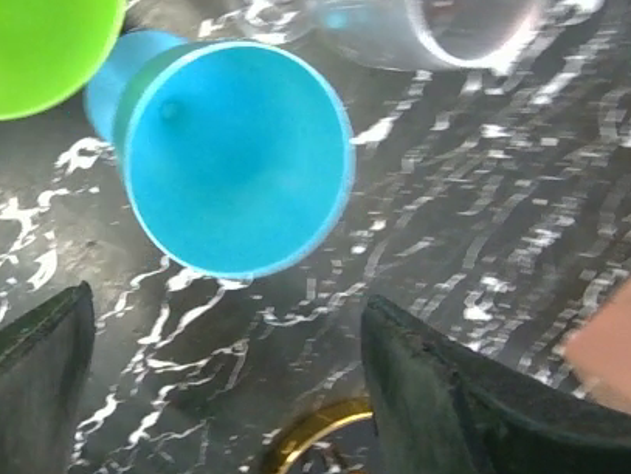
The estimated depth of the blue bowl near (234,154) from the camera is 11 inches.
The camera is separated from the surface at (310,473) by 19 inches.
The camera depth at the surface at (498,231) is 20 inches.
Given the surface at (220,73) and the surface at (64,279), the farther one from the lens is the surface at (64,279).
